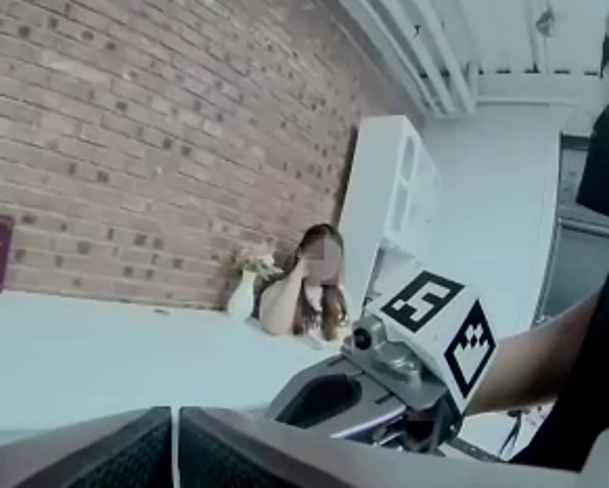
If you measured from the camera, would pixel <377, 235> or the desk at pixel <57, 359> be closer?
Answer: desk at pixel <57, 359>
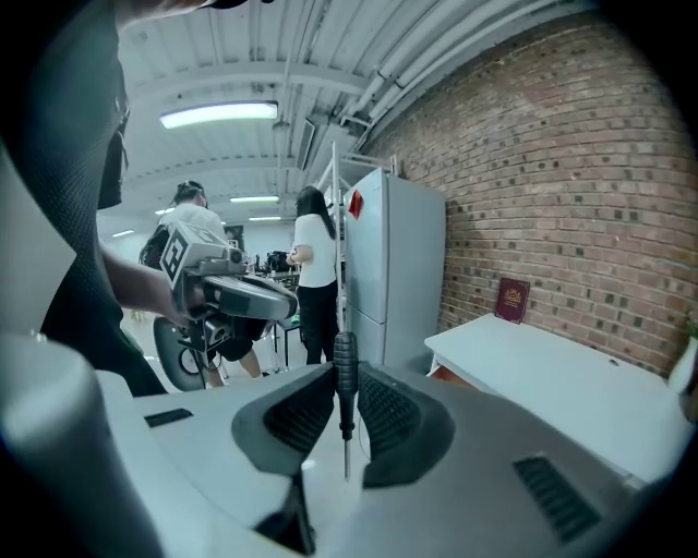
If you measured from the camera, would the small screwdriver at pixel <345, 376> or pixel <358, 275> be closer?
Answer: small screwdriver at pixel <345, 376>
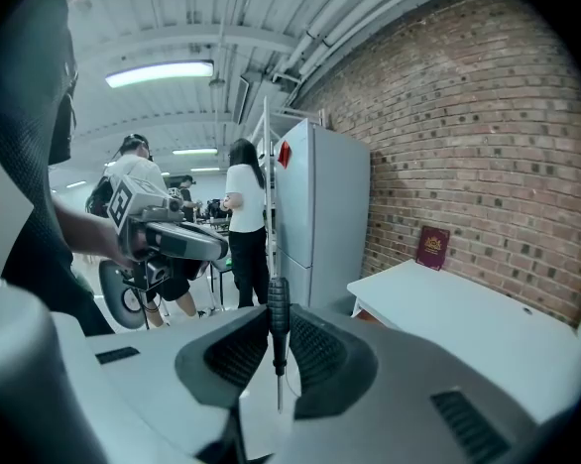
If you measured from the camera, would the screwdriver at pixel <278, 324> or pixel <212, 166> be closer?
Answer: screwdriver at pixel <278, 324>
